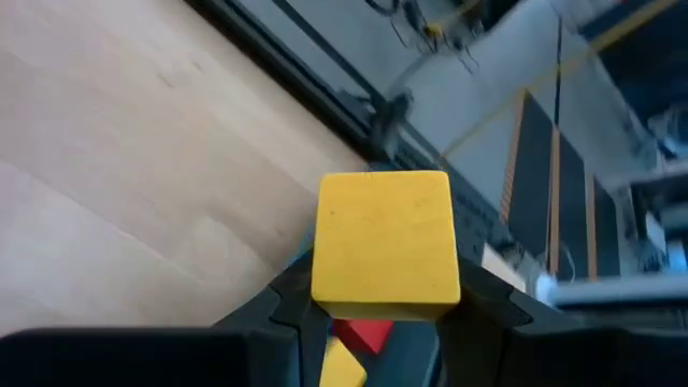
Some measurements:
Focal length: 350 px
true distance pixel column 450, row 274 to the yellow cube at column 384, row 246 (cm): 1.6
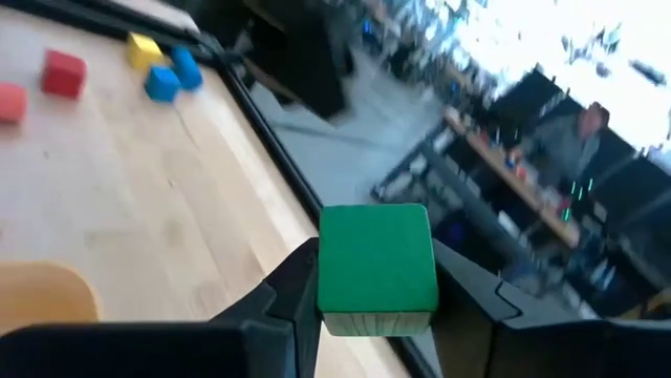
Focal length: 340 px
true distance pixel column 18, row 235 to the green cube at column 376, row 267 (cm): 26.9
